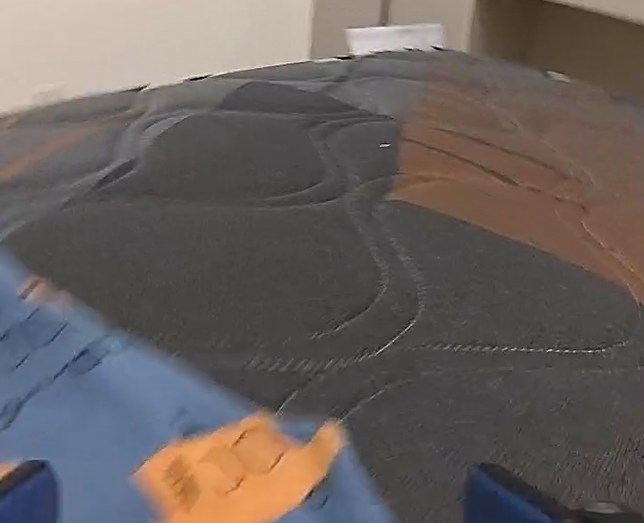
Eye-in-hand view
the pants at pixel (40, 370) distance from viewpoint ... 23 cm.
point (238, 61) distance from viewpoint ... 192 cm.
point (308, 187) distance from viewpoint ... 48 cm.
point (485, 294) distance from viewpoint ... 36 cm.
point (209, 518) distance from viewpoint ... 18 cm.
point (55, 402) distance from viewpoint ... 22 cm.
